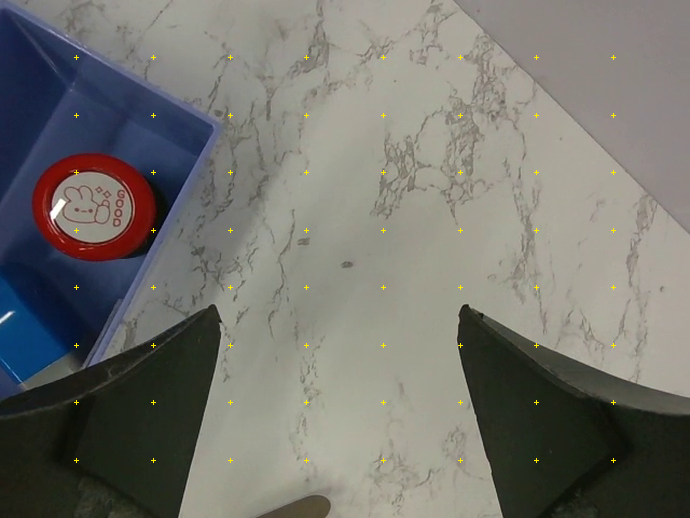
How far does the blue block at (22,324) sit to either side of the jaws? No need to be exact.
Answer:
left 12 cm
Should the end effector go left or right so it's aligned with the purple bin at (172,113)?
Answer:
left
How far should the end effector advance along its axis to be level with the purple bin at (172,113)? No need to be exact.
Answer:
6 cm
